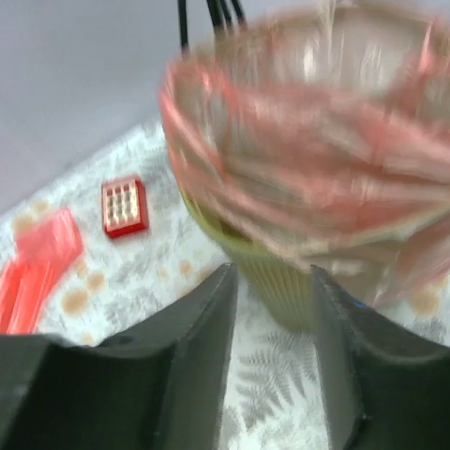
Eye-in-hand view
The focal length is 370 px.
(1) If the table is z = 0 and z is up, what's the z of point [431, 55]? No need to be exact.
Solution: 291 mm
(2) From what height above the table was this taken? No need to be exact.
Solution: 499 mm
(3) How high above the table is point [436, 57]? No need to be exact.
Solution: 290 mm
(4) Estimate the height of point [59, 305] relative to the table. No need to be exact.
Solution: 0 mm
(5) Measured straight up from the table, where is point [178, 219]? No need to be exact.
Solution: 0 mm
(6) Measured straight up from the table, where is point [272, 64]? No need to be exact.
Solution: 271 mm
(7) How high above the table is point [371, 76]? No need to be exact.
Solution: 269 mm
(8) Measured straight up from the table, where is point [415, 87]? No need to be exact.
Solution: 278 mm
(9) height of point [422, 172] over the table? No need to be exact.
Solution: 277 mm
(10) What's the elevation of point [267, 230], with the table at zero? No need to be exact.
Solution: 291 mm
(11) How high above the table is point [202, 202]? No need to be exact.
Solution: 292 mm
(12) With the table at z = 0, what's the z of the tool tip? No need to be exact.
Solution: 360 mm
